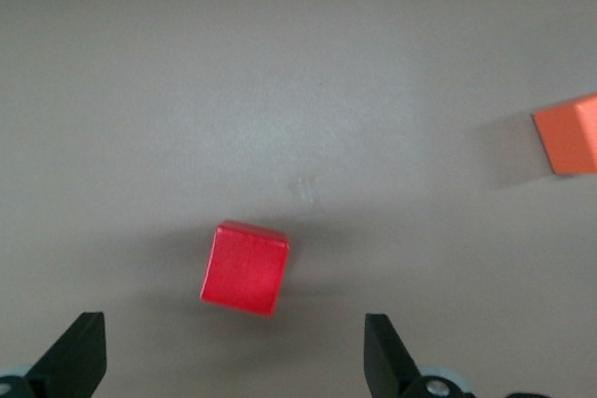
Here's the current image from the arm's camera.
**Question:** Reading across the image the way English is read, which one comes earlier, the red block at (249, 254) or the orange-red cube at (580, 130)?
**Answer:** the red block

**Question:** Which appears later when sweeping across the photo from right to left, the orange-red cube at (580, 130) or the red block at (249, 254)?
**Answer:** the red block

